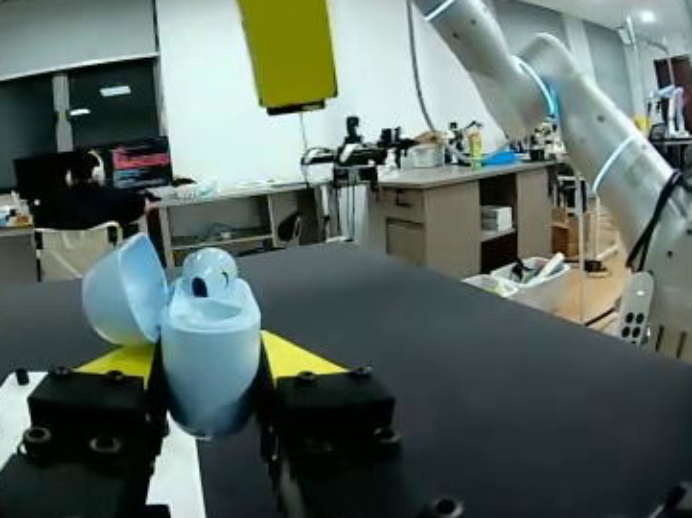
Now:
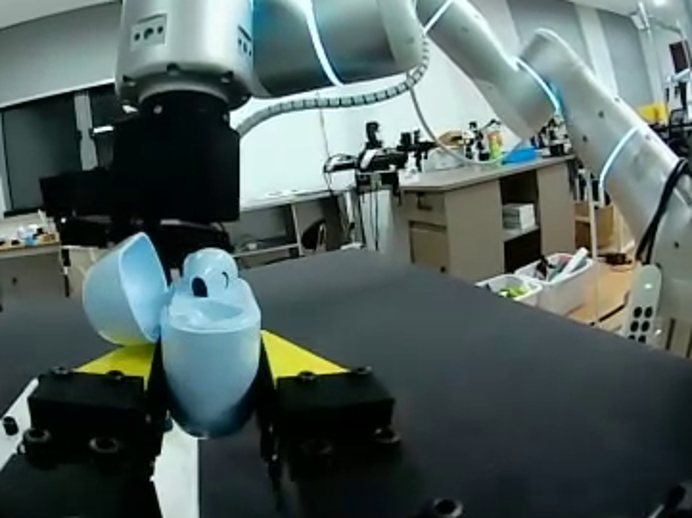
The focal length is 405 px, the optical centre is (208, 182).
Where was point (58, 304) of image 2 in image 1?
[32, 289]
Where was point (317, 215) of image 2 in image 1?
[292, 207]
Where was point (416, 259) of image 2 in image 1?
[393, 255]
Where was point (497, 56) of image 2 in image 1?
[501, 53]
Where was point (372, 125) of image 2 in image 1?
[353, 120]
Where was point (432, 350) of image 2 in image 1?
[431, 349]
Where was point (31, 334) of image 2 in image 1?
[9, 322]
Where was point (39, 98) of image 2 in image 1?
[17, 78]
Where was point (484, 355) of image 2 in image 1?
[484, 356]
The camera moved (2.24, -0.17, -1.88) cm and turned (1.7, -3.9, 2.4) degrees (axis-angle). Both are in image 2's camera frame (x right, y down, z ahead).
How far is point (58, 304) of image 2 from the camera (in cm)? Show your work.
In image 1: (32, 289)
Lens distortion: too large to triangulate
Depth by eye: about 67.5 cm
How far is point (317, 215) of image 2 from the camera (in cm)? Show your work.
In image 1: (292, 207)
Lens distortion: small
With the camera's turn undone = (292, 207) rotated by (-1.7, 3.9, -2.4) degrees = (323, 215)
Shift in x = 323 - 317 = 6 px, too small to triangulate
Depth by eye: about 255.9 cm
